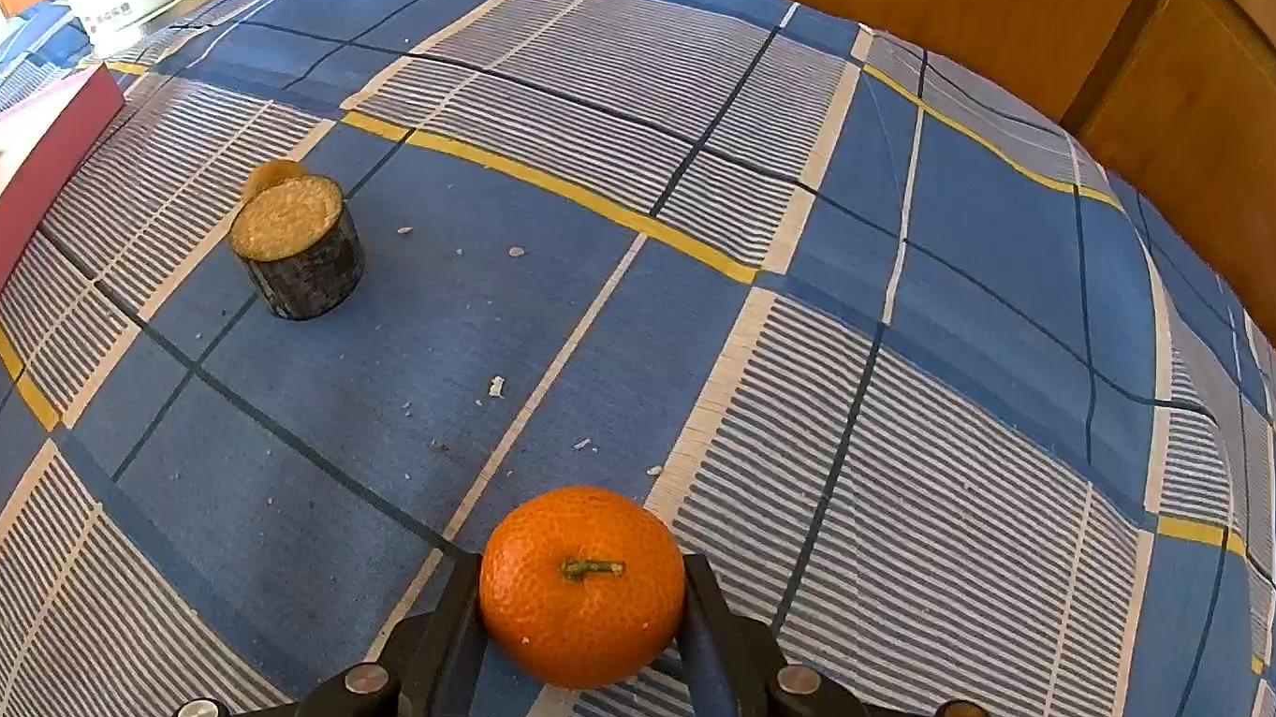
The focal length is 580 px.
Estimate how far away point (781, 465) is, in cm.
13.5
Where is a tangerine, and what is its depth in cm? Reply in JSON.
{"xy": [579, 579], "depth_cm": 9.5}
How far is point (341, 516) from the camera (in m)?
0.13
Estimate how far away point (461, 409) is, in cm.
13.9
